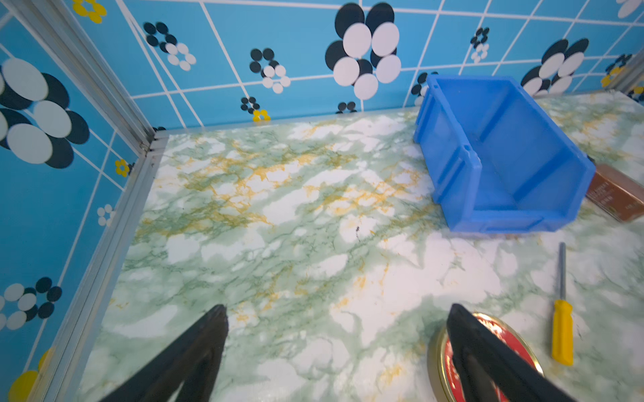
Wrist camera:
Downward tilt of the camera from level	56 degrees
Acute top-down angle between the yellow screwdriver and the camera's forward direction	19 degrees
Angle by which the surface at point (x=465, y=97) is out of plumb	1 degree
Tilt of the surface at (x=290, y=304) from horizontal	0 degrees
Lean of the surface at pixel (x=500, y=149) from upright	4 degrees
